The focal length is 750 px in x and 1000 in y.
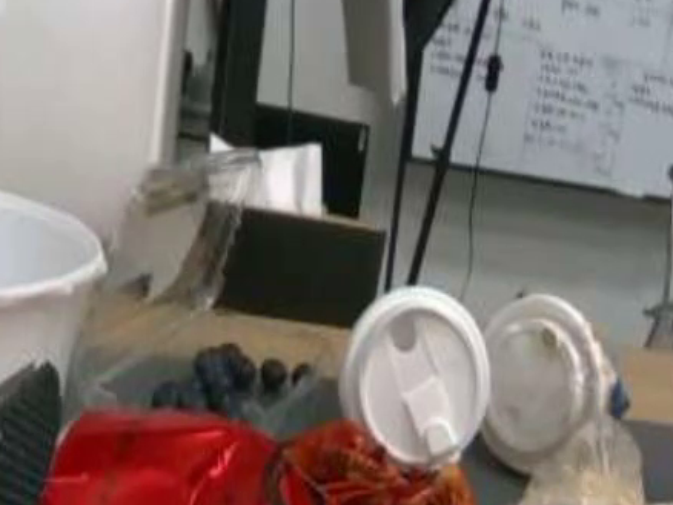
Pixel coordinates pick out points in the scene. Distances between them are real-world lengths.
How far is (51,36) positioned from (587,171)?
237.8cm

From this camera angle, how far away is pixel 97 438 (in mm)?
278

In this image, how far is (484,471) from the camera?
0.473 m

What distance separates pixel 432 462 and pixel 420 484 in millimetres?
59

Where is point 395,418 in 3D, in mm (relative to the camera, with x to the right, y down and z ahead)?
(33, 72, 428)

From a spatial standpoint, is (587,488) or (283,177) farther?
(283,177)

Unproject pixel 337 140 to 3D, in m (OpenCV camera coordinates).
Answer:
(-0.002, -0.298, 2.727)

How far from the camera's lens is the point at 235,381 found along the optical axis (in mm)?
505

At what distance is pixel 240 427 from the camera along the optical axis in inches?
11.03

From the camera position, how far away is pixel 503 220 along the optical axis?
3016mm

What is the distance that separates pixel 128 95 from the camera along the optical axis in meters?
0.708

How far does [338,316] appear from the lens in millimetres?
709

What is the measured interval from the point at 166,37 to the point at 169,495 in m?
0.493

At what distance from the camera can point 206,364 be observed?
1.635 feet

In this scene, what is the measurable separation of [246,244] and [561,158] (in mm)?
2247

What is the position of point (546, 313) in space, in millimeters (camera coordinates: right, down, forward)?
(129, 30, 471)

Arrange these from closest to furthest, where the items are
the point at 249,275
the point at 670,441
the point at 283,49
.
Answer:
the point at 670,441 → the point at 249,275 → the point at 283,49

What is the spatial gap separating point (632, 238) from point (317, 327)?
2.723 m

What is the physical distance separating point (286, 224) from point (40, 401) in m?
0.573

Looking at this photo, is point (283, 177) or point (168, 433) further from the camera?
point (283, 177)

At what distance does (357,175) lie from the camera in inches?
109.01

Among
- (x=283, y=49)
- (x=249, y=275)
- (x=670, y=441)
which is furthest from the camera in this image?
(x=283, y=49)

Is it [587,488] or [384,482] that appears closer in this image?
[587,488]
